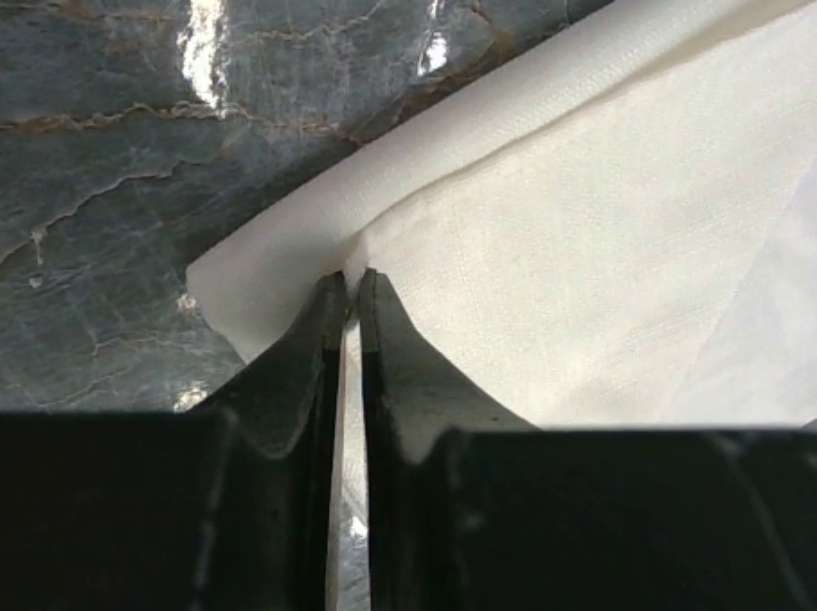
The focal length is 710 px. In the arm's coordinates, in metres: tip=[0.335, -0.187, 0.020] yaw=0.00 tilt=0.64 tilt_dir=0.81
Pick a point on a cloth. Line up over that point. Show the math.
Cloth: pixel (645, 229)
Spot straight below the gripper: (330, 268)
Offset right in the picture ≈ 0.092 m
Offset up in the picture ≈ -0.008 m, after correcting for the viewing angle (in raw pixels, the point is above the landing spot)
Picture right, in the arm's axes = (cos(yaw), sin(yaw)) = (cos(0.00), sin(0.00)) = (1.000, 0.000)
Picture up, in the arm's axes = (-sin(yaw), cos(yaw)) = (0.000, 1.000)
Move = offset right * picture right + offset up * picture up = 0.092 * (1.000, 0.000) + (-0.008) * (0.000, 1.000) = (0.092, -0.008) m
Target = tip + move = (0.335, -0.187) + (0.092, -0.008) = (0.427, -0.195) m
Distance to move = sqrt(0.092^2 + (-0.008)^2) = 0.092 m
Already lined up (within 0.02 m)? 0.092 >= 0.02, so no
